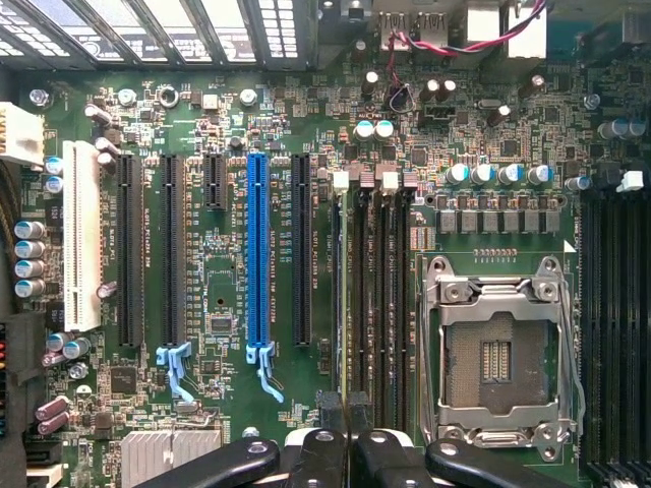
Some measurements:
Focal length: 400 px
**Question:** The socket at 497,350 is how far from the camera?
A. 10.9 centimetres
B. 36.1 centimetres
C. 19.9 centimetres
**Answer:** C.

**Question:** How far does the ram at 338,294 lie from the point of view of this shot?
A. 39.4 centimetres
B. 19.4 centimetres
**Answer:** B.

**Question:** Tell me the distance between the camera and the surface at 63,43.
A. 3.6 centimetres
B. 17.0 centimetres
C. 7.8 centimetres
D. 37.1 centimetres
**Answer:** B.

